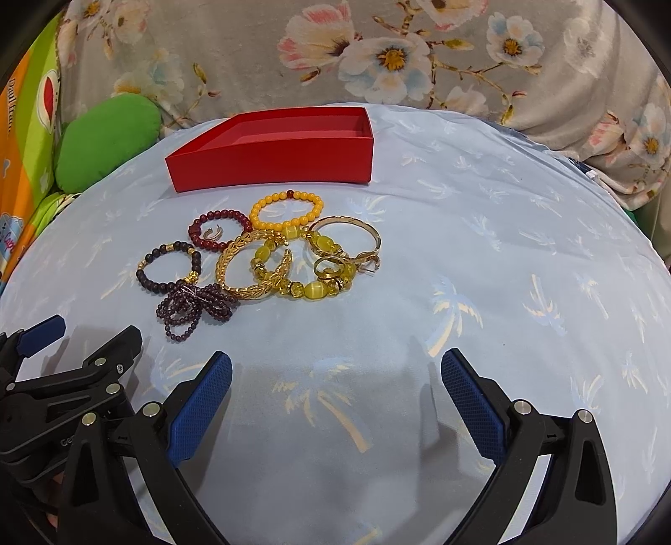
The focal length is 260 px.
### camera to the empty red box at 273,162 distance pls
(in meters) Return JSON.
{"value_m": 0.242}

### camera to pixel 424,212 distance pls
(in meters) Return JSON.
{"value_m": 0.222}

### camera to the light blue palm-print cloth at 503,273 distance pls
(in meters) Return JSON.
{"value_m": 0.172}

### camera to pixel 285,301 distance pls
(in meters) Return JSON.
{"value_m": 0.159}

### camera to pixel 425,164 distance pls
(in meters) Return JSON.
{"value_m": 0.310}

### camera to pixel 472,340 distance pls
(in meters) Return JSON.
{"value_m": 0.136}

